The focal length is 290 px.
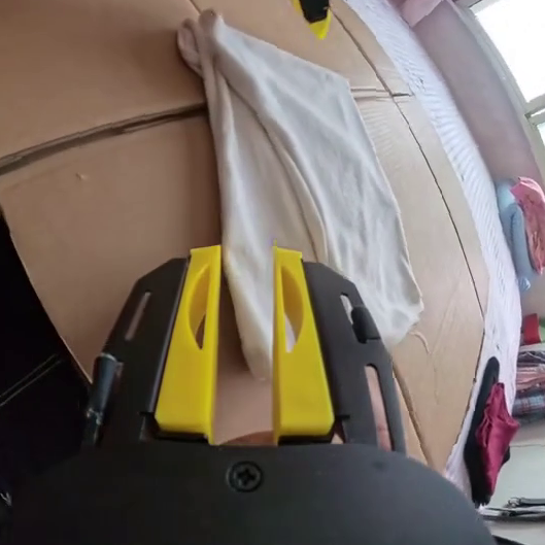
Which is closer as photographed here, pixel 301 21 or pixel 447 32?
pixel 301 21

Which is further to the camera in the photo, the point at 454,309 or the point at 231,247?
the point at 454,309

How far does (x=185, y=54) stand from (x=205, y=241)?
24.6 centimetres

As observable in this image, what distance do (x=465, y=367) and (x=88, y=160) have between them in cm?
98.2

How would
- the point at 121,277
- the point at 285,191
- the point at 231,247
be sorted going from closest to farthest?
1. the point at 121,277
2. the point at 231,247
3. the point at 285,191

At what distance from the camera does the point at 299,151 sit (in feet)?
1.184

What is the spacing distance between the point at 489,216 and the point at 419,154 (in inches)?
54.10

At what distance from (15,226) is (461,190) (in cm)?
139.8

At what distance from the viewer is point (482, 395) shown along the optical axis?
810mm

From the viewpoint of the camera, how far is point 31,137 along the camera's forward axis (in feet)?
0.611

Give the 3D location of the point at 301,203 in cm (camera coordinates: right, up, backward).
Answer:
(3.7, 8.5, -35.3)

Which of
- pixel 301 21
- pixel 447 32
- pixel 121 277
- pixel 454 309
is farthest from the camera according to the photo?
pixel 447 32

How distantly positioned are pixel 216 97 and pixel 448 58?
3250mm

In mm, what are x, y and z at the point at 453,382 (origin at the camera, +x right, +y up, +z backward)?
(480, -291, -656)

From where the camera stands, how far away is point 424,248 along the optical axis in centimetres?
65.5

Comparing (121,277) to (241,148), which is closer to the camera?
(121,277)

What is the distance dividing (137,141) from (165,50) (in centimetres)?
14.8

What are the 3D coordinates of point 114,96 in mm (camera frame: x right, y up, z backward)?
(-162, 183, -239)

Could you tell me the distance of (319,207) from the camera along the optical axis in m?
0.373

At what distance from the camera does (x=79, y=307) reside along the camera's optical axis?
0.685ft

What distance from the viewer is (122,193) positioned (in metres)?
0.244

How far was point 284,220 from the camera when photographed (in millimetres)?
335

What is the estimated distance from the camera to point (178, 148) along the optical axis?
0.287 meters
